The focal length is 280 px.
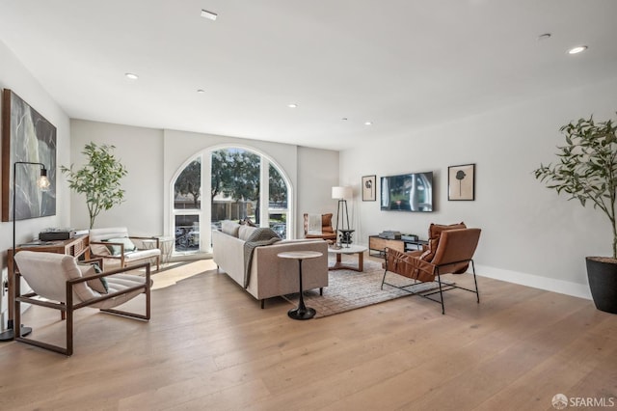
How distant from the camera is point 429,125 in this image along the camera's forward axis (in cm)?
537

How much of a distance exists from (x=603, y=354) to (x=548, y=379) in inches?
30.4

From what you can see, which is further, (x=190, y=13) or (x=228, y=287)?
(x=228, y=287)

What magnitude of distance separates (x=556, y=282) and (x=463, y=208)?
63.4 inches

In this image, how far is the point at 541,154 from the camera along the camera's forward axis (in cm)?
396

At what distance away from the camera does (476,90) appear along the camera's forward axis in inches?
145

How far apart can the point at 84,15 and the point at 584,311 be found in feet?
18.3

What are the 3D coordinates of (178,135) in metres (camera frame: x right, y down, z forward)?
(-2.61, -1.41, 5.74)

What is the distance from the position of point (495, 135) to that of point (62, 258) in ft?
18.2

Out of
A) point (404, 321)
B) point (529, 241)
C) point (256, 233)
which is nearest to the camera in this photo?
point (404, 321)

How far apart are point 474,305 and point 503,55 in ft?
8.88

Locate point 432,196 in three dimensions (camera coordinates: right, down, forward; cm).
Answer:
(232, -17, 533)

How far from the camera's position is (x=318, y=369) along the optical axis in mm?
2076

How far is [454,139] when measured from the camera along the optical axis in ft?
16.6

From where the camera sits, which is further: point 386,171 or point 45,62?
point 386,171

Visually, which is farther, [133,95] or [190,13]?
[133,95]

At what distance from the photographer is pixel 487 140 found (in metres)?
4.57

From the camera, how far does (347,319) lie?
2.93 m

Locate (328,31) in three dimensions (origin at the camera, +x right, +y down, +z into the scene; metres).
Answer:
(0.17, -1.48, 2.42)

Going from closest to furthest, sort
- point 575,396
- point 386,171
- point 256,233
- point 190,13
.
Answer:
1. point 575,396
2. point 190,13
3. point 256,233
4. point 386,171

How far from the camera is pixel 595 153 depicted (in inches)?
134

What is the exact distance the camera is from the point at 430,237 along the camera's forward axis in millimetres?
3510

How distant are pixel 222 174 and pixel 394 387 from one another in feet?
17.8
